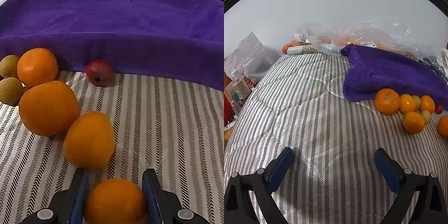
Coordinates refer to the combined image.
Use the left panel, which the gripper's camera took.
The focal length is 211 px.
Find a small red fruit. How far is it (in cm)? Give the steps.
Pixel: (99, 72)
Endpoints: (85, 76), (113, 72)
Size in the image = sqrt((113 - 85)**2 + (76 - 72)**2) = 28 px
True size ~ 2.5 cm
Depth = focal length * true size / size in the image = 211 * 2.5 / 28 = 18.8 cm
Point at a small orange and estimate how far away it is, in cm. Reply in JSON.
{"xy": [115, 209], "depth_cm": 9.2}
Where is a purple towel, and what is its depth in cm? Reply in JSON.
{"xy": [128, 25], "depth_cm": 24.6}
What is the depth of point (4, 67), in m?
0.182
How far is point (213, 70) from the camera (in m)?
0.170
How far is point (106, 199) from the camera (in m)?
0.094
